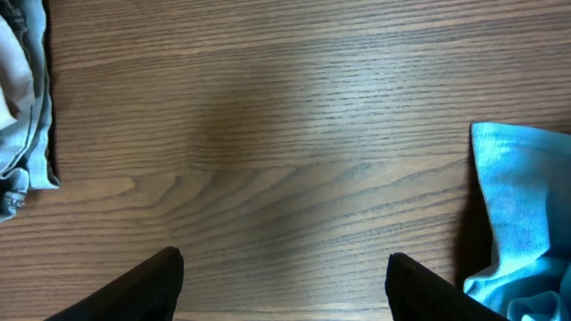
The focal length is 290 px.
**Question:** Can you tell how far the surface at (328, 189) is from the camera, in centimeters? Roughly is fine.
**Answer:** About 22 cm

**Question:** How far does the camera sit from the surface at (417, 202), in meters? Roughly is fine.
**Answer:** About 0.22 m

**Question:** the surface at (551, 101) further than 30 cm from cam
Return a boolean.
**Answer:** False

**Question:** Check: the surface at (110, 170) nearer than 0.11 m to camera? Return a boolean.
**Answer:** False

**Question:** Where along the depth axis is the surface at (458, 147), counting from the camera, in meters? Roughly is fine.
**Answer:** About 0.21 m

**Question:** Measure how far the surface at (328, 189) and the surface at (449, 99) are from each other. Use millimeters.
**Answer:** About 108 mm

